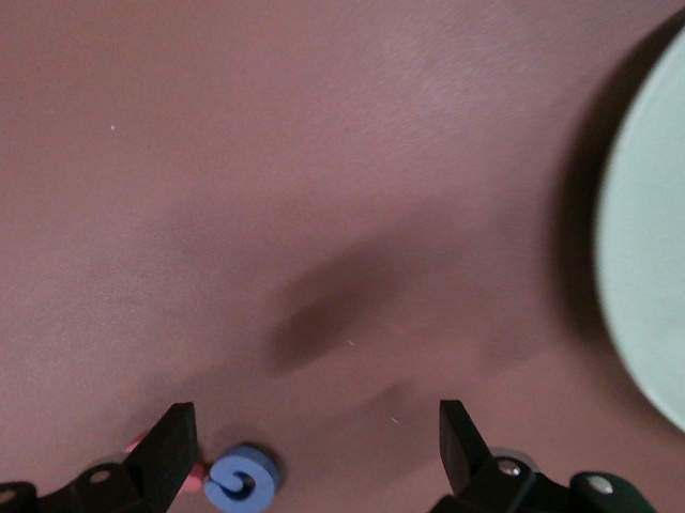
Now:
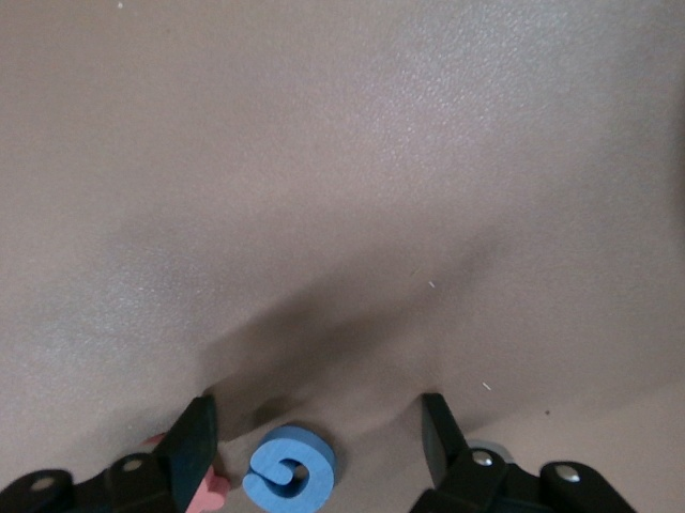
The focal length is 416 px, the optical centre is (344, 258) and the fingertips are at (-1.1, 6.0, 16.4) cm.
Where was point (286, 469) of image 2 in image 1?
[238, 480]
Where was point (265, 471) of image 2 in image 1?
[222, 481]
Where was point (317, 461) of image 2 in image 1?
[262, 474]
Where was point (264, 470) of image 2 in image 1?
[221, 480]
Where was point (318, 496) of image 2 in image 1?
[262, 500]
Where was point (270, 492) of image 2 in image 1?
[225, 496]
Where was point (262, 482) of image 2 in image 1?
[219, 489]
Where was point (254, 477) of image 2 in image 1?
[213, 485]
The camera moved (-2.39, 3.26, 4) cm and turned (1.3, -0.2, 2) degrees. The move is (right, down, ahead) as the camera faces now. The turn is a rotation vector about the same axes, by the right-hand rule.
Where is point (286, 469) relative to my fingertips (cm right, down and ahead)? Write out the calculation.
Same point in image 1: (238, 480)
Lens distortion: small
Without the rotation = (238, 480) rotated by (-1.3, 0.2, -2) degrees = (246, 496)
Disparity in x = 246 − 286 = -40 px
Pixels from centre = 246 − 344 = -98 px
Depth = (focal length × move right − pixels from centre × move ahead) / disparity = (416 × (-2.39) − (-98) × 4) / (-40) = (-994.24 − (-392)) / (-40) = -602.24 / (-40) = 15.1 cm
Right of the camera ≈ -2.2 cm
Down from the camera ≈ 7.8 cm
Offset = (right, down, depth) − fingertips = (-2.2, 7.8, 15.1) − (-1.1, 6.0, 16.4) = (-1.1, 1.8, -1.3) cm
Between the fingers? maybe
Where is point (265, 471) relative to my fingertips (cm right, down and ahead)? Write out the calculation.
Same point in image 1: (222, 481)
Lens distortion: small
Without the rotation = (222, 481) rotated by (-1.3, 0.2, -2) degrees = (230, 497)
Disparity in x = 230 − 265 = -35 px
Pixels from centre = 230 − 344 = -114 px
Depth = (focal length × move right − pixels from centre × move ahead) / disparity = (416 × (-2.39) − (-114) × 4) / (-35) = (-994.24 − (-456)) / (-35) = -538.24 / (-35) = 15.4 cm
Right of the camera = (x − centre x) × depth / focal length = (265 − 344) × 15.4 / 416 = -2.9 cm
Down from the camera = (y − centre y) × depth / focal length = (471 − 258) × 15.4 / 416 = 7.9 cm
Offset = (right, down, depth) − fingertips = (-2.9, 7.9, 15.4) − (-1.1, 6.0, 16.4) = (-1.8, 1.9, -1.0) cm
Between the fingers? no
